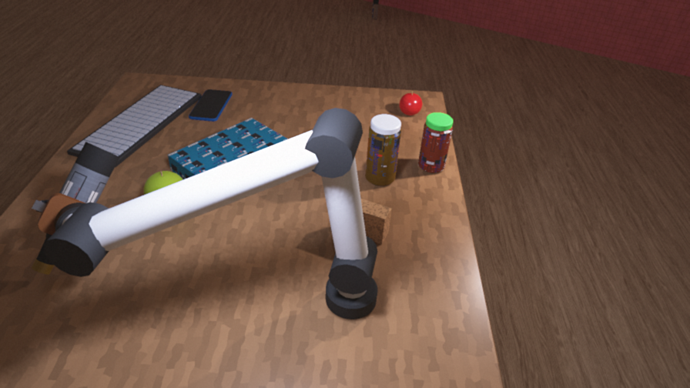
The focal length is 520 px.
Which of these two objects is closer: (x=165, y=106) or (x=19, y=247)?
(x=19, y=247)

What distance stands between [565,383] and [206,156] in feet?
3.945

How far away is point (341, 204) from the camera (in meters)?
0.735

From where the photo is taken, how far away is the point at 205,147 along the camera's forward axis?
1.164 meters

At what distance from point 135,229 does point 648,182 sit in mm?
2327

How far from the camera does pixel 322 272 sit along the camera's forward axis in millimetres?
943

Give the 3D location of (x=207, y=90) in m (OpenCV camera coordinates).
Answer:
(-0.383, -0.288, 1.446)

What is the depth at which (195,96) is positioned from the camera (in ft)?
4.606

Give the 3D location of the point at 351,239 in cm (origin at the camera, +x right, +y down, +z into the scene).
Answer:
(1.0, 6.8, 77.5)

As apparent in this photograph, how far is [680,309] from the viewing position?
5.767ft

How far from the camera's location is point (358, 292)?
0.824 m

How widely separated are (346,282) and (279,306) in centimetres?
13.7

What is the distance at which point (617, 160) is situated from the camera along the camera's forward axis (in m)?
2.456

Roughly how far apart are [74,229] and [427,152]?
29.41 inches

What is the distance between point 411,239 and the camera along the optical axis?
3.353ft

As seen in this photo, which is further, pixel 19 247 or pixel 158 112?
pixel 158 112

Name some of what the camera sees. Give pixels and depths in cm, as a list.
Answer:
- keyboard [139, 122]: 128.5 cm
- jar [435, 142]: 114.1 cm
- phone [210, 105]: 138.0 cm

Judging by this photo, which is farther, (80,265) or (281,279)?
(281,279)
